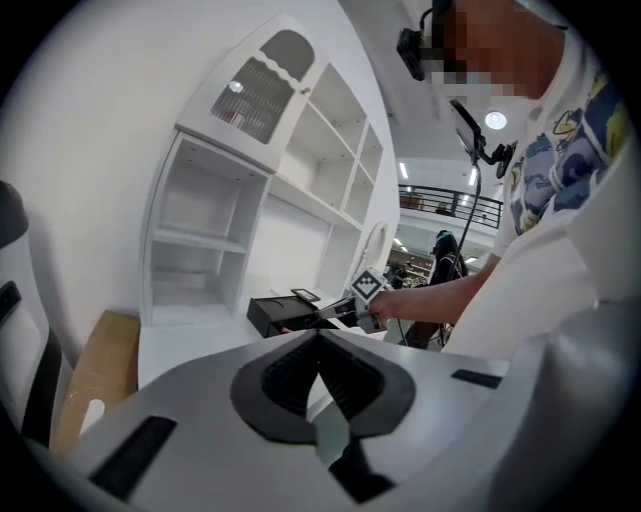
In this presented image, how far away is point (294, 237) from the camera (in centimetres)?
86.8

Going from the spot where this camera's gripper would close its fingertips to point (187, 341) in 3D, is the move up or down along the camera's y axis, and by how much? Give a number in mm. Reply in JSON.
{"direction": "down", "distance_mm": 167}

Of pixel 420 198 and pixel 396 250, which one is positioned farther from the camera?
pixel 396 250

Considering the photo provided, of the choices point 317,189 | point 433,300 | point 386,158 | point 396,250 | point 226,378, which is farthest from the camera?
point 396,250

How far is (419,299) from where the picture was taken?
290mm

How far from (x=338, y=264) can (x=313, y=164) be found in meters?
0.660

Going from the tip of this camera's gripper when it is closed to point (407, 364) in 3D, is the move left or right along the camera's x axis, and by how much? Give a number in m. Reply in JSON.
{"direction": "right", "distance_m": 0.035}

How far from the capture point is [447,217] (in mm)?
3165

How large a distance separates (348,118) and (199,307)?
1.214 meters

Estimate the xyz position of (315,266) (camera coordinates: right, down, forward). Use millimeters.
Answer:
(-11, 64, 1076)

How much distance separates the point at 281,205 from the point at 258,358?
30.18 inches

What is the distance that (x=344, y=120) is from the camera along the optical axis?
73.9cm

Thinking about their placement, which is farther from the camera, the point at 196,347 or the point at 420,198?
the point at 420,198

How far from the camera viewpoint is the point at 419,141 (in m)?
3.267

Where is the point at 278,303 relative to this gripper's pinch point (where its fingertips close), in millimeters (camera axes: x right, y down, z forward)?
(-158, 127, 457)

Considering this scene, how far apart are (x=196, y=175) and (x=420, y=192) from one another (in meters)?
5.262

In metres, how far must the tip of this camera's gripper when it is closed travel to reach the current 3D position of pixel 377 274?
0.273

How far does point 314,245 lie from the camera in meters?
1.012

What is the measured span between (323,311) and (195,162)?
61.7 cm

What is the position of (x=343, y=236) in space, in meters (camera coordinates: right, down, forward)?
(0.177, -0.147, 1.029)

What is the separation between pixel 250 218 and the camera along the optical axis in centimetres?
44.3

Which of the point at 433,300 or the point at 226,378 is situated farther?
the point at 433,300

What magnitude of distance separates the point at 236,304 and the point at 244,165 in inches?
16.83

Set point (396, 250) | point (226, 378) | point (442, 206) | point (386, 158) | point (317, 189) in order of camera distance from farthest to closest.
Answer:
point (396, 250)
point (442, 206)
point (386, 158)
point (317, 189)
point (226, 378)

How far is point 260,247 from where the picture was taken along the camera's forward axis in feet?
2.381

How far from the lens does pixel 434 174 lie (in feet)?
11.804

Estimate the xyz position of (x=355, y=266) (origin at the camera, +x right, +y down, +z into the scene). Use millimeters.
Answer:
(403, 96, 1586)
